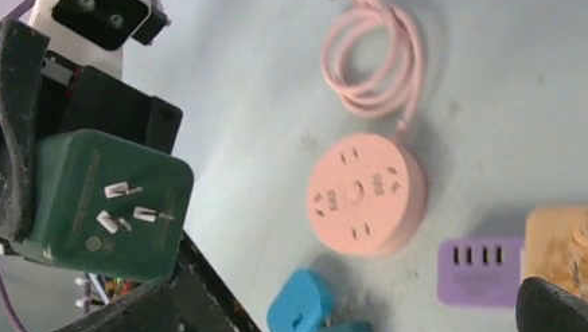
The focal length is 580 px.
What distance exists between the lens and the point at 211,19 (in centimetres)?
69.3

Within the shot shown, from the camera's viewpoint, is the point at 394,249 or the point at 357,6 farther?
the point at 357,6

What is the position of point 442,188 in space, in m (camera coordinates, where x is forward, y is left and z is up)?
(0.453, -0.118, -0.018)

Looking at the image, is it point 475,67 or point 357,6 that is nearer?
point 475,67

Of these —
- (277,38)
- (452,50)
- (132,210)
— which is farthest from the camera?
(277,38)

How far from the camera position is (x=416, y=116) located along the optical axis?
485 mm

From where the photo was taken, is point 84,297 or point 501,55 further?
point 84,297

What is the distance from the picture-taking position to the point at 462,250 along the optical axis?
0.398 m

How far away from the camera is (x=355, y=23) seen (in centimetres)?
53.3

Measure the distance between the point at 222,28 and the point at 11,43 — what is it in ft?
1.298

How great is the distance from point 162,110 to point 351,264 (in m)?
0.222

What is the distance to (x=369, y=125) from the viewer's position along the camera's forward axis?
1.687 ft

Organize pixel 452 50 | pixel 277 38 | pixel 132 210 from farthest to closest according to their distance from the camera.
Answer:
pixel 277 38 > pixel 452 50 > pixel 132 210

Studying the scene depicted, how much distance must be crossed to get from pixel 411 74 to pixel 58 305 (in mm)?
551

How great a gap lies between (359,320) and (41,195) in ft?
0.990

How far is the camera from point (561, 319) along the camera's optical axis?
0.110 m

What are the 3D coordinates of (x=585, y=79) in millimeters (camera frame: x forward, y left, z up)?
(401, -208, 62)

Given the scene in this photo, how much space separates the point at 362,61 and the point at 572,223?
321 mm

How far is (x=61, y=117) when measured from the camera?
0.330 meters

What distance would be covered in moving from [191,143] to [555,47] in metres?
0.397

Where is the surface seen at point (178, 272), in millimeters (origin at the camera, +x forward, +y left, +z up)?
(630, 123, -115)

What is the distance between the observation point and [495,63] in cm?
44.8

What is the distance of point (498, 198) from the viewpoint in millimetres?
421
